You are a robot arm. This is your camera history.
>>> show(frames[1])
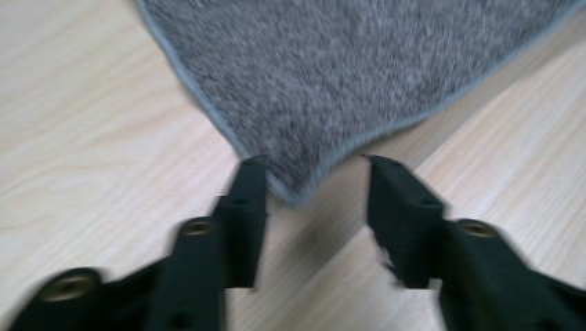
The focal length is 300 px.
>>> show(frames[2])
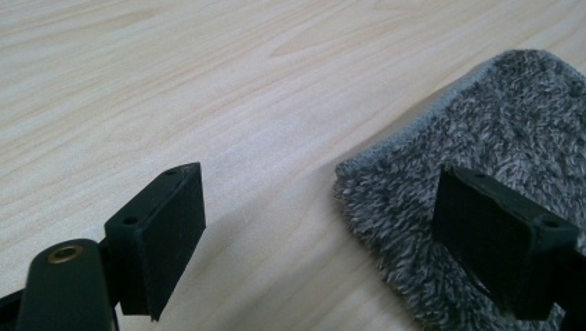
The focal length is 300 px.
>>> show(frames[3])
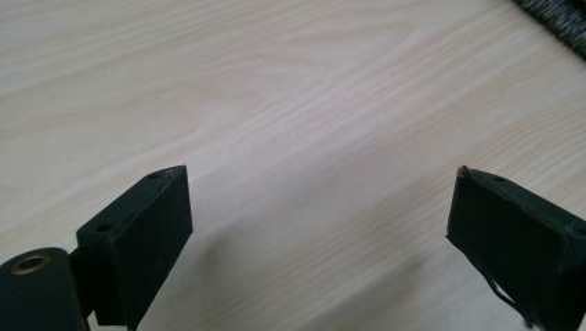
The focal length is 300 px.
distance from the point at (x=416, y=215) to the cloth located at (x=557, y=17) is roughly 0.144 meters
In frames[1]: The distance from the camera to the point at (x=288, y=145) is 0.147 meters.
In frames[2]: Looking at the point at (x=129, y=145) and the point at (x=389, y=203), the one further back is the point at (x=129, y=145).
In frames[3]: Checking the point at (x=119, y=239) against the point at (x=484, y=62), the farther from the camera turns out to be the point at (x=484, y=62).
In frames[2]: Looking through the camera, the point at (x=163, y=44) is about 0.150 meters away.
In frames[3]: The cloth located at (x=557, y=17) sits 0.160 meters from the camera.
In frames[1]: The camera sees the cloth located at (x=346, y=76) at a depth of 0.163 meters.
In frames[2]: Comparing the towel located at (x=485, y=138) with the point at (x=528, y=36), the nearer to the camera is the towel located at (x=485, y=138).
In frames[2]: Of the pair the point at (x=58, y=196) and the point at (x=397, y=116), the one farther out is the point at (x=397, y=116).
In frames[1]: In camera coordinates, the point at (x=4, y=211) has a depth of 0.136 meters.
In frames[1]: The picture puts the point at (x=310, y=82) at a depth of 0.162 meters.
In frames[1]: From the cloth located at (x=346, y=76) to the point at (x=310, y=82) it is 0.020 meters.
